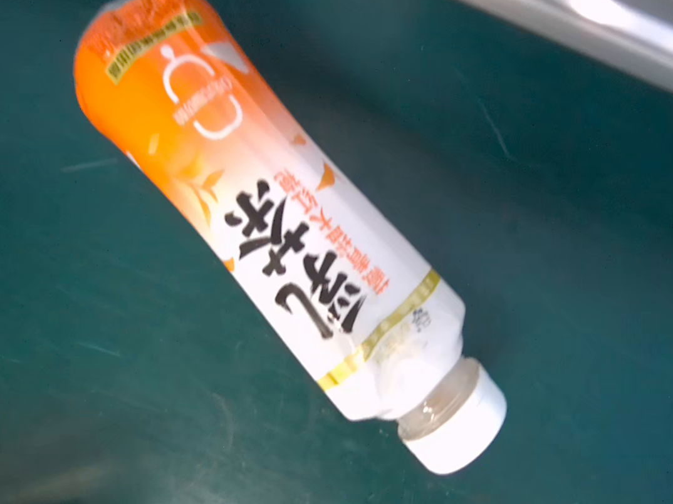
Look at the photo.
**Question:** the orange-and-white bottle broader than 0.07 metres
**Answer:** no

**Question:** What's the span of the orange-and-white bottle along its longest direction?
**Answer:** ~0.184 metres

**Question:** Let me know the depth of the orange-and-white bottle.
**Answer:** ~0.136 metres

